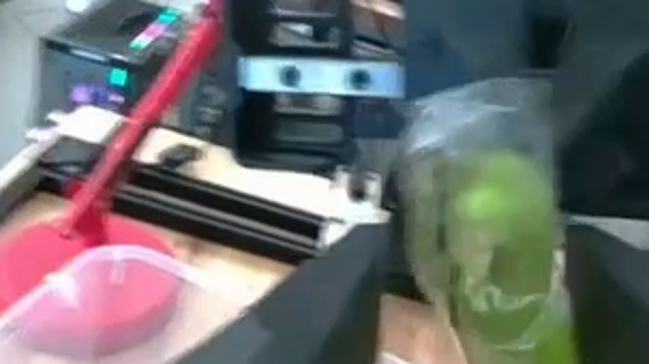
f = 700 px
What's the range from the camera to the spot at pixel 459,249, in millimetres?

107

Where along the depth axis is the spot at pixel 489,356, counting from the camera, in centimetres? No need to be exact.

11

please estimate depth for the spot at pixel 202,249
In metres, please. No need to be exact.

0.70

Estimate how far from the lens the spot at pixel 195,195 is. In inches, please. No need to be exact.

30

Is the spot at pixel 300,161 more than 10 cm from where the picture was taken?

Yes.

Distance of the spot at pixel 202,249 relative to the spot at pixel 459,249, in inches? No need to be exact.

24

